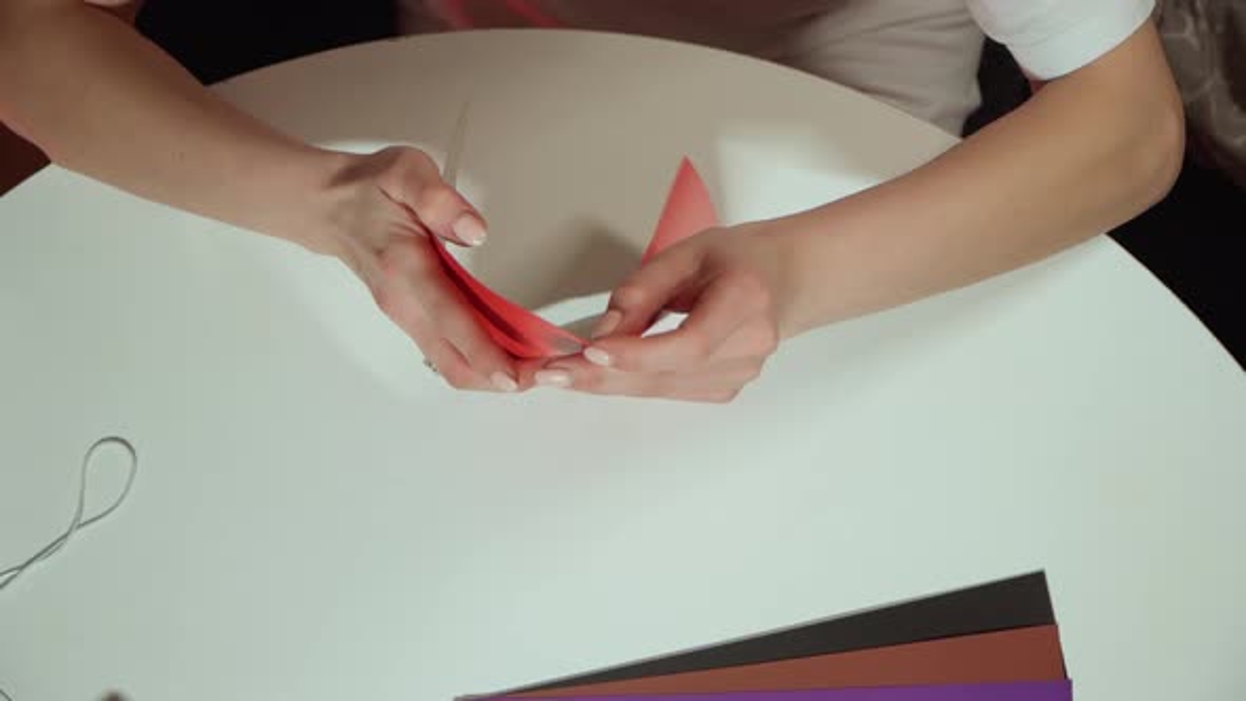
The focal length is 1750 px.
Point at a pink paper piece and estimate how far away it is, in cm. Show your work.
Location: (548, 334)
Edges: (482, 326), (712, 201)
Size in the image = sqrt((712 - 482)**2 + (326 - 201)**2) = 262 px
Real size ~ 12.7 cm
Depth = focal length * real size / size in the image = 1750 * 12.7 / 262 = 84.8 cm
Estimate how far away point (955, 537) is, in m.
0.874
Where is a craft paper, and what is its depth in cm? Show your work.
Location: (856, 632)
Edges: (505, 691), (1050, 598)
Size in the image = sqrt((1050 - 505)**2 + (691 - 598)**2) = 553 px
Real size ~ 27.2 cm
Depth = focal length * real size / size in the image = 1750 * 27.2 / 553 = 86.1 cm
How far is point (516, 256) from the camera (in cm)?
92.8
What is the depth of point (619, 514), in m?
0.880
